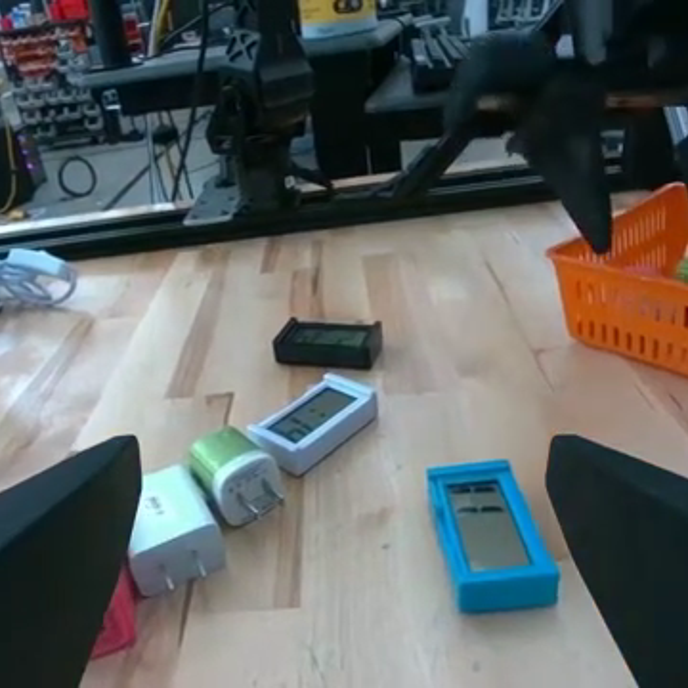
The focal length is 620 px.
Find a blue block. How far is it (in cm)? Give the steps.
Pixel: (518, 585)
Edges: (441, 550), (533, 524)
Apparent size = √((533 − 441)² + (550 − 524)²) = 96 px
Actual size ≈ 3.5 cm
Distance from the camera = focal length × actual size / apparent size = 620 × 3.5 / 96 = 22.6 cm
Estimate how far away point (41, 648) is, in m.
0.074
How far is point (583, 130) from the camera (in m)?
0.289
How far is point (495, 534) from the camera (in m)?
0.231
